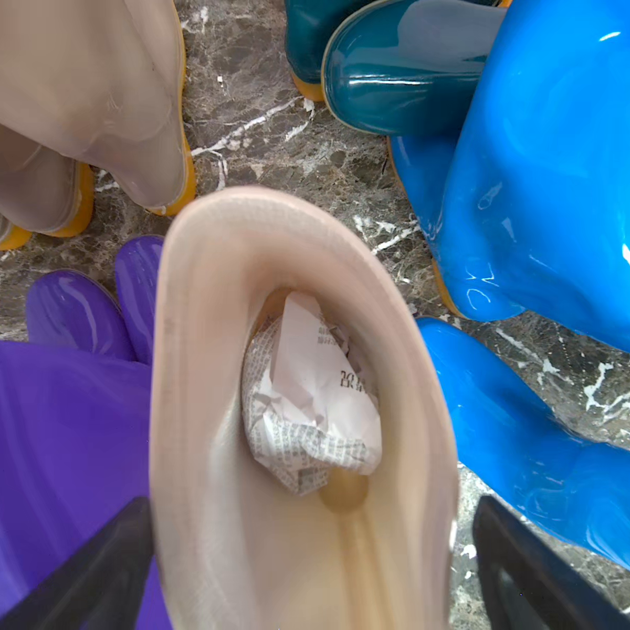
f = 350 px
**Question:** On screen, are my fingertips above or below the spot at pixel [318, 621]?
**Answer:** above

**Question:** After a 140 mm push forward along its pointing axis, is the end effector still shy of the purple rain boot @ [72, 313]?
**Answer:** yes

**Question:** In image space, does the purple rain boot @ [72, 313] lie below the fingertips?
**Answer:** no

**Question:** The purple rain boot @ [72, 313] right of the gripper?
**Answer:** no

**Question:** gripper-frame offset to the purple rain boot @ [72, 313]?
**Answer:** left by 218 mm, down by 57 mm, forward by 226 mm

